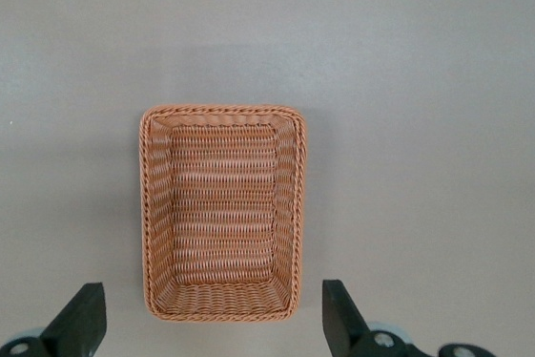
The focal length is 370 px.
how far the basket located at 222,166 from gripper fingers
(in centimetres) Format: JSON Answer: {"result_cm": 44.0}
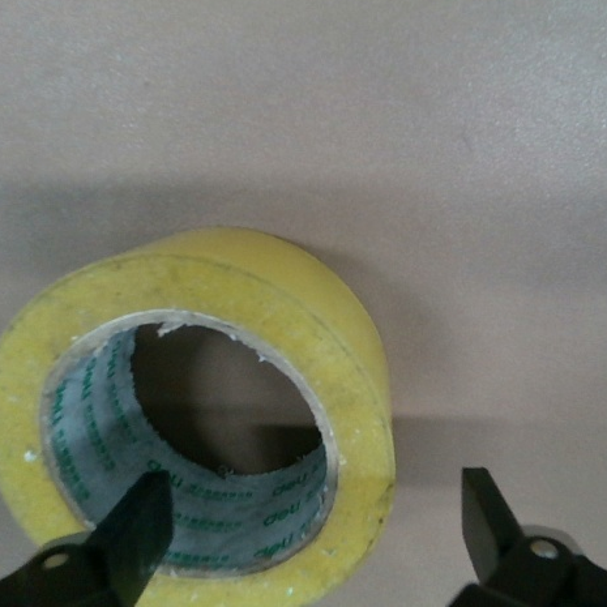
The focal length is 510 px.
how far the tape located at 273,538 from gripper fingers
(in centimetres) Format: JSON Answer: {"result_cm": 2.3}
